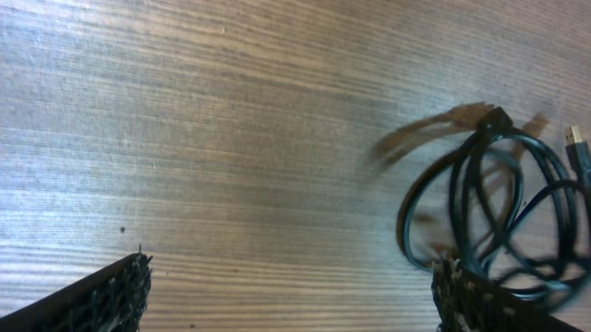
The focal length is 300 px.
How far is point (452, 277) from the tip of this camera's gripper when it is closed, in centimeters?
4.7

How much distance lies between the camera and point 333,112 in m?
0.18

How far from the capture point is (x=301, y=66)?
0.536 ft

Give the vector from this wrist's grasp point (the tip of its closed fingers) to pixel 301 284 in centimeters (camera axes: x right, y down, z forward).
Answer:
(0.5, 5.6, 13.3)

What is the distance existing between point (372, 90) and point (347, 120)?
22 mm

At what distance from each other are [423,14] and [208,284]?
0.717ft

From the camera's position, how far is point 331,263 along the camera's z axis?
8.89 inches

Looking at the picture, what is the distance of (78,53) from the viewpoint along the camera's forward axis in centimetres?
14.0

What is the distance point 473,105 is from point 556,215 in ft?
0.49

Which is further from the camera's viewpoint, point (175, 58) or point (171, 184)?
point (171, 184)

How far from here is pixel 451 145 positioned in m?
0.20

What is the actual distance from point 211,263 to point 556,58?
0.27 metres

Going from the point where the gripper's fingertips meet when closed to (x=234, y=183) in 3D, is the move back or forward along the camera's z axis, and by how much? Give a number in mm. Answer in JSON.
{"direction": "forward", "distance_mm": 88}

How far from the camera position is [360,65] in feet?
0.56

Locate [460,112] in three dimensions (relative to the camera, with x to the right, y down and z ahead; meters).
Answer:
(0.108, -0.036, 0.196)

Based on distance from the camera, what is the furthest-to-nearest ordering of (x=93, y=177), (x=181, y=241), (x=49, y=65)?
(x=181, y=241) > (x=93, y=177) > (x=49, y=65)

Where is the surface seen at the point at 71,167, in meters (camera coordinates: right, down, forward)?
(-0.121, 0.000, 0.159)

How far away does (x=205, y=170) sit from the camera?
0.576 ft

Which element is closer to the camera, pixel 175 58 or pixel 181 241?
pixel 175 58

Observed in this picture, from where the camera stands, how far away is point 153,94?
0.504 ft

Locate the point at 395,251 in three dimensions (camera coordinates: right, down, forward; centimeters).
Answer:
(7.8, 6.6, 23.5)

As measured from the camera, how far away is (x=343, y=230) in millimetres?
215

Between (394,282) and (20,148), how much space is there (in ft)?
0.87

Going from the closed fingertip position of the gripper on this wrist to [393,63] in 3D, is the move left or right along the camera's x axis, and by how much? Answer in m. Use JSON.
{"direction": "right", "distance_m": 0.058}

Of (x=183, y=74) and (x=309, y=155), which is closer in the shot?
(x=183, y=74)

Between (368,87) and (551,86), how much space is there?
0.14m

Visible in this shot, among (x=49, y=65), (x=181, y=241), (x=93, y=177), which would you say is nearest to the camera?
(x=49, y=65)
